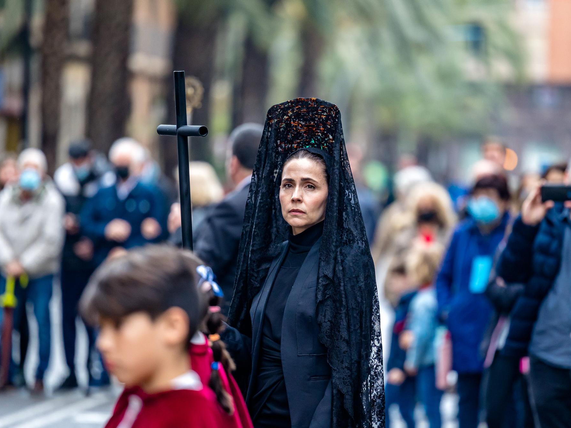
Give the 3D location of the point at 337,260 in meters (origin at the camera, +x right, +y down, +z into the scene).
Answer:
(0.18, 0.16, 7.01)

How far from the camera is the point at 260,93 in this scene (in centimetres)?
4479

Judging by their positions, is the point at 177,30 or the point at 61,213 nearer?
the point at 61,213

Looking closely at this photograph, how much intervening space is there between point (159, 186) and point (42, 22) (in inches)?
539

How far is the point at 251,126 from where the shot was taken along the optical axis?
11361 millimetres

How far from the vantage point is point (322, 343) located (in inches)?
272

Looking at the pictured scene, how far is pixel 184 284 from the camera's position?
5268 millimetres

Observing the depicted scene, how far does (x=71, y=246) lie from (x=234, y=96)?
106 feet

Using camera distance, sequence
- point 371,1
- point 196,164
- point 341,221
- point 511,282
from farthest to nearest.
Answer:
point 371,1
point 196,164
point 511,282
point 341,221

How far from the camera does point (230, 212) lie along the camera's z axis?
1063 centimetres

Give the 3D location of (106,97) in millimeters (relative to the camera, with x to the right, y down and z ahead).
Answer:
(-2869, -1871, 32395)

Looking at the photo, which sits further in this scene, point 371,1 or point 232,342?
point 371,1

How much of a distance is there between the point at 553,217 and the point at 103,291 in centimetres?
591

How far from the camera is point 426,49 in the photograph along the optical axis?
1433 inches

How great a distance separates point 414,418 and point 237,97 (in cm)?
3662

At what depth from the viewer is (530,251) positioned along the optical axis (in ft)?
35.7

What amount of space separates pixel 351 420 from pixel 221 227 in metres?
3.89

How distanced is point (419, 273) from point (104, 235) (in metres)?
5.04

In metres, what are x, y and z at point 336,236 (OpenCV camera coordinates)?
(0.18, 0.08, 7.03)

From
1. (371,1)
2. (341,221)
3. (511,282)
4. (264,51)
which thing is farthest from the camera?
(264,51)

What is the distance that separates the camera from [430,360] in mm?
14134

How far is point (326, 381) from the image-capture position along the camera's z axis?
694 centimetres

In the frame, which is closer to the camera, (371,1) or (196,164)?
(196,164)
